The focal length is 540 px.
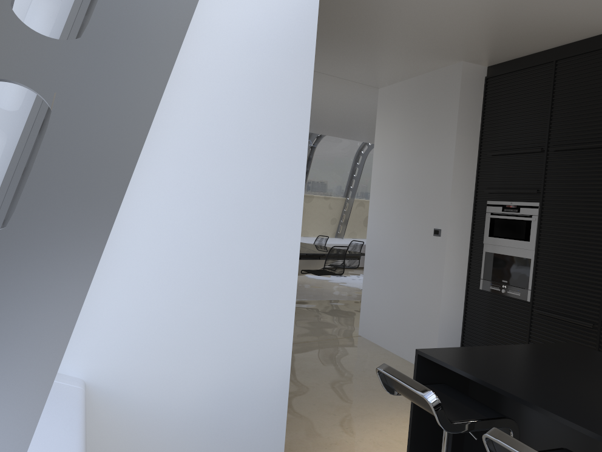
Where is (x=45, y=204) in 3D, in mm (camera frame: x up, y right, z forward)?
(32, -374, 791)

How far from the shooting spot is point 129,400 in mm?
2483

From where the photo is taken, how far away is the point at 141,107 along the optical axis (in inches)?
32.7

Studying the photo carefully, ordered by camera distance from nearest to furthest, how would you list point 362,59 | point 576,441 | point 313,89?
point 576,441 < point 362,59 < point 313,89

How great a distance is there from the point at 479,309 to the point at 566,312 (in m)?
0.94

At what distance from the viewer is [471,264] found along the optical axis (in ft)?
16.6

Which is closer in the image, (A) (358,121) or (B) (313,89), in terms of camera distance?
(B) (313,89)

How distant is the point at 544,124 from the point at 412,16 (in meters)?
1.44

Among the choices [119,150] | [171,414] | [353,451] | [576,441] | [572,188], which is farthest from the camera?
[572,188]

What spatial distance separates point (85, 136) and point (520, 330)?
14.3 feet

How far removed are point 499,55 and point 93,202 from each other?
15.0 ft

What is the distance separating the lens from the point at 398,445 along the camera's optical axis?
3.44 metres

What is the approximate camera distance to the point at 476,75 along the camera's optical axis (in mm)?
4967

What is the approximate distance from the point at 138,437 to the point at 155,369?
0.33 meters

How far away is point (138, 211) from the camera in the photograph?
2441 millimetres

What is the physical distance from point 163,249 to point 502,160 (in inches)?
133

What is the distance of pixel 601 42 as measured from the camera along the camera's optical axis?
12.9 ft

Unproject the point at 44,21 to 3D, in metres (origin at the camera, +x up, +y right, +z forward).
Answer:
(0.58, -0.72, 1.52)

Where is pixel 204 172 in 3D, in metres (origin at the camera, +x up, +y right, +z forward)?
(0.25, -0.45, 2.54)

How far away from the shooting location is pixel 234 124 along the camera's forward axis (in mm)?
2580

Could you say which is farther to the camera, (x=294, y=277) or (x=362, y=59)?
(x=362, y=59)

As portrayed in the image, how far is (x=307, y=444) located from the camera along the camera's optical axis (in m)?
3.35

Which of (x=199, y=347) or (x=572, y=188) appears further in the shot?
(x=572, y=188)
